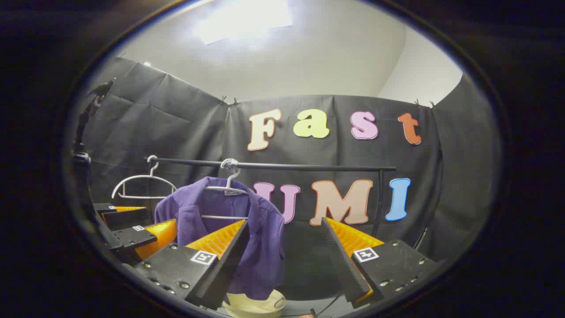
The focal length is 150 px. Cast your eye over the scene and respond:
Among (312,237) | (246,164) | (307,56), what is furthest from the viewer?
(307,56)

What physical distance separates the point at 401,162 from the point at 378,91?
1214mm

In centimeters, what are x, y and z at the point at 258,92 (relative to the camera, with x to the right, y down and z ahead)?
(-26.5, -80.8, 127.4)

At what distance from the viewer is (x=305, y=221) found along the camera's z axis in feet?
2.40

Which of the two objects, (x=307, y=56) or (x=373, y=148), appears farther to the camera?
(x=307, y=56)

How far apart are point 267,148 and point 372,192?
735 millimetres

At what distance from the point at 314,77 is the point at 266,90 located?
1.886 ft

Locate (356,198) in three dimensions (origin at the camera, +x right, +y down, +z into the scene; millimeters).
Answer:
(396, 225, 675)

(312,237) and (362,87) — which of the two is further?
(362,87)

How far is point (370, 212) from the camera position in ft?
2.08

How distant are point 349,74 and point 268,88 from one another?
0.93 metres

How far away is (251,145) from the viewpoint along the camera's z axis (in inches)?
39.25

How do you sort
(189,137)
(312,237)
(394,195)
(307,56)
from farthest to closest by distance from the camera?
(307,56) → (189,137) → (312,237) → (394,195)

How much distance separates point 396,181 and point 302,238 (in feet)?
2.11

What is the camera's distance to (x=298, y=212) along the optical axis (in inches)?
29.89

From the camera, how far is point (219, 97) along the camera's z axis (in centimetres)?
119.6

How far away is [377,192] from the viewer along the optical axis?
0.65 meters

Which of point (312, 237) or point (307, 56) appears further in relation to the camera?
point (307, 56)

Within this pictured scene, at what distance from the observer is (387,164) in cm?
67.9

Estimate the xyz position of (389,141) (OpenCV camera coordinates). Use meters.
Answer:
(0.674, -0.152, 0.713)

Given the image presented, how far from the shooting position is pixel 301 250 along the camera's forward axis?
68.3 cm

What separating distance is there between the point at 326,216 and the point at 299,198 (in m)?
0.19

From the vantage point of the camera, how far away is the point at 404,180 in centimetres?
56.2
